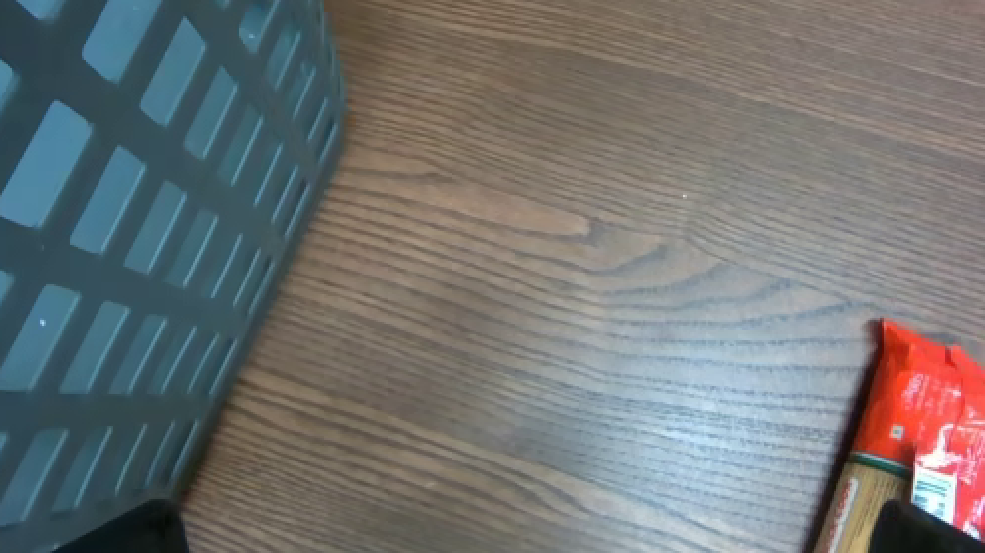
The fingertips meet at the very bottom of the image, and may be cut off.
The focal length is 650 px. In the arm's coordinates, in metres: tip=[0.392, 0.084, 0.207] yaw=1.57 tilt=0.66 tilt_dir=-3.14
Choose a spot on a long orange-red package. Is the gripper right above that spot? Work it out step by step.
Long orange-red package: pixel (942, 408)
Where the gripper would land: (517, 475)
Error right in the image ≈ 0.182 m
Error up in the image ≈ 0.030 m
Image right, in the arm's axes = (cos(yaw), sin(yaw)) = (cos(1.57), sin(1.57)) = (0.001, 1.000)
Image up, in the arm's axes = (-sin(yaw), cos(yaw)) = (-1.000, 0.001)
Move = error right · image right + error up · image up = 0.182 · (0.001, 1.000) + 0.030 · (-1.000, 0.001) = (-0.030, 0.182) m
Target = tip + move = (0.392, 0.084) + (-0.030, 0.182) = (0.362, 0.266) m
Distance to move = √((-0.030)² + 0.182²) = 0.184 m
Lined up (within 0.02 m)? 0.184 ≥ 0.02, so no
